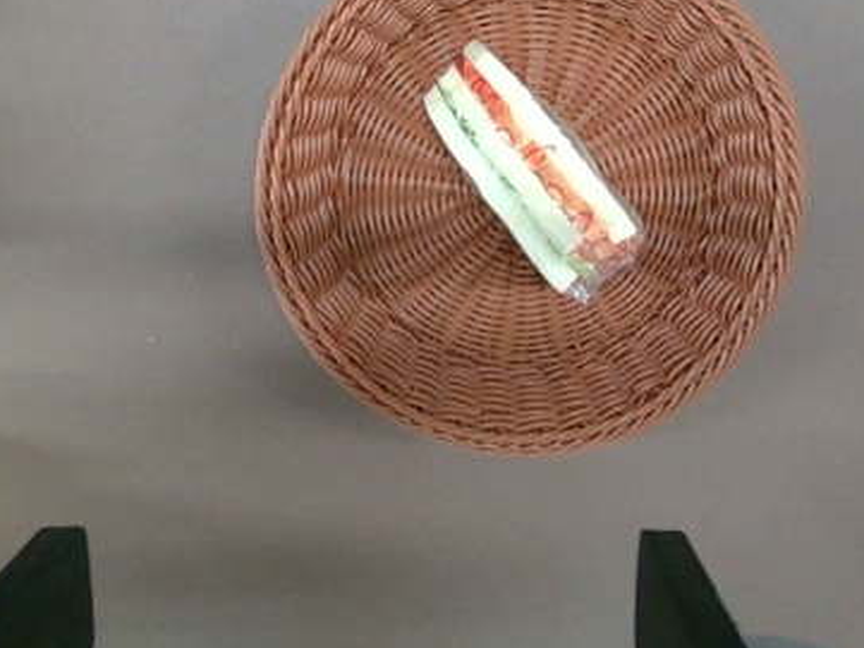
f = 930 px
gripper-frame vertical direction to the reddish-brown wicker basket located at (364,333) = down
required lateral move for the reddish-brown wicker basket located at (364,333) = left
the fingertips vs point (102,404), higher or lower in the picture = lower
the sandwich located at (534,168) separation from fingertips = 30.9 cm
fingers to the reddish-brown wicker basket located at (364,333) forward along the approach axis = 37.1 cm
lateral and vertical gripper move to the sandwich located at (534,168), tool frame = 6.0 cm right, 4.1 cm up
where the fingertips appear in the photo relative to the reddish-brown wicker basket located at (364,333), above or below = below
